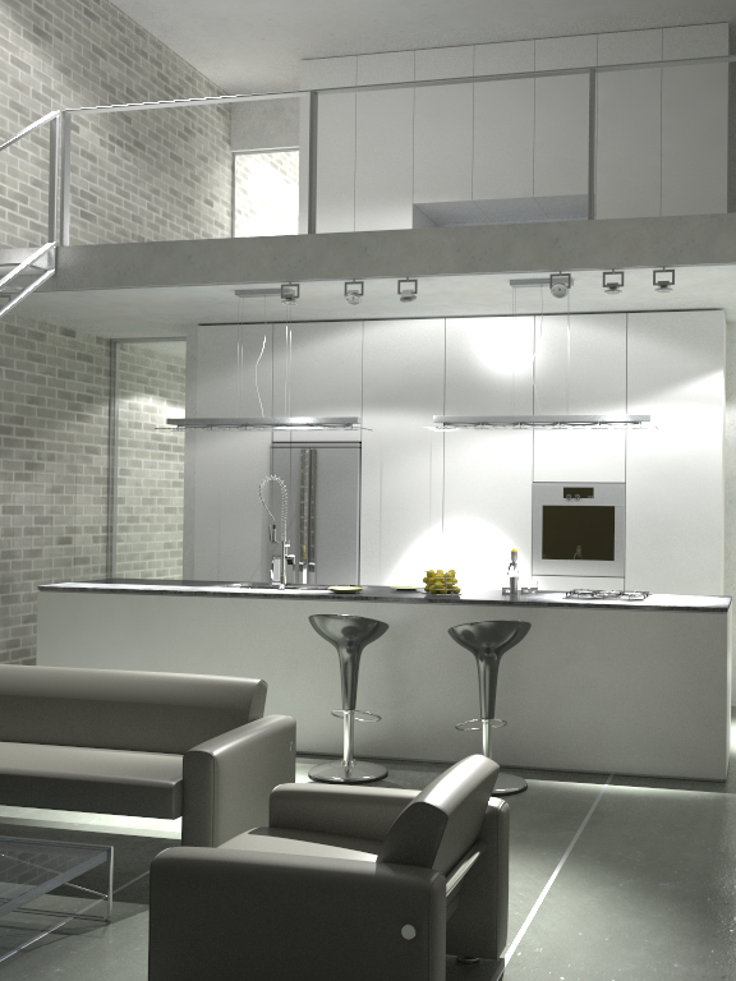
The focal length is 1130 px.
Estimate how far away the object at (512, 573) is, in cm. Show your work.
Endpoints: (512, 548), (513, 598)
Physical size ~ 31.8 cm
Size in pixels = sqrt((513 - 512)**2 + (598 - 548)**2) = 50 px
Distance = focal length * physical size / size in pixels = 1130 * 31.8 / 50 = 718.7 cm
